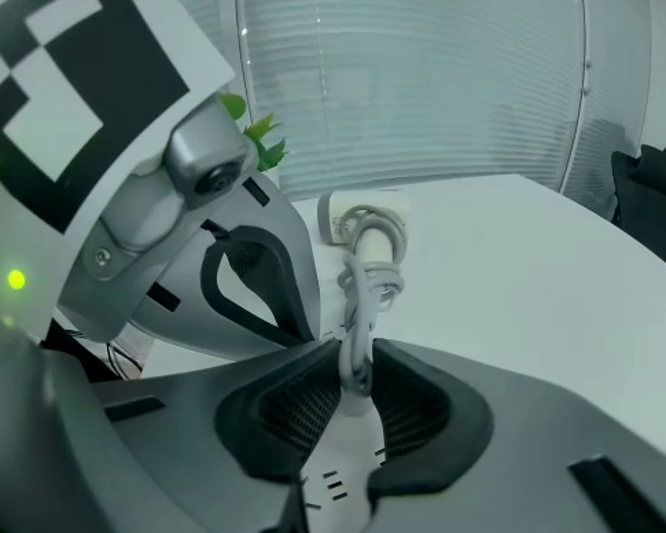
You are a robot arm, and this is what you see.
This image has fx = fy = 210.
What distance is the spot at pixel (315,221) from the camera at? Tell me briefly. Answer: Maybe 34.9 centimetres.
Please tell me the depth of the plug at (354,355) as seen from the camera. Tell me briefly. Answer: Close to 10.8 centimetres.
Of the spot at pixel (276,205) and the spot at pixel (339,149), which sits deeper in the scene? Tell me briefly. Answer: Looks like the spot at pixel (339,149).
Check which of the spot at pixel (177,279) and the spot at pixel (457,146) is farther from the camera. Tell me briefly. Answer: The spot at pixel (457,146), I'd say.
